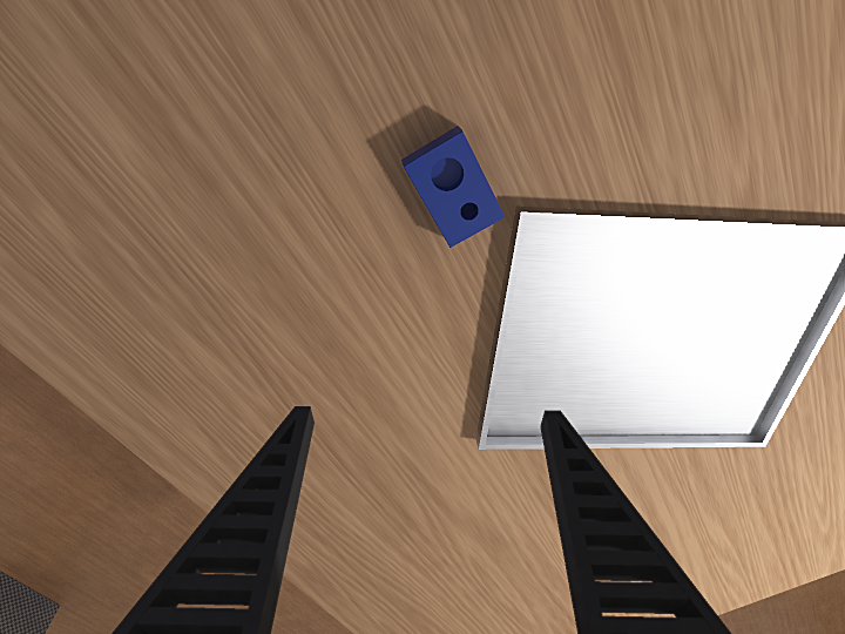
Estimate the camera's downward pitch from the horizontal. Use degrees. 60°
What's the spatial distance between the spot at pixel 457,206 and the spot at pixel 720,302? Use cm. 25.2 centimetres
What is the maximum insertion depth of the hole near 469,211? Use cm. 1.5 centimetres
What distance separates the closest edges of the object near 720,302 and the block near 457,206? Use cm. 1.2 centimetres
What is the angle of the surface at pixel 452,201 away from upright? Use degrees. 90°
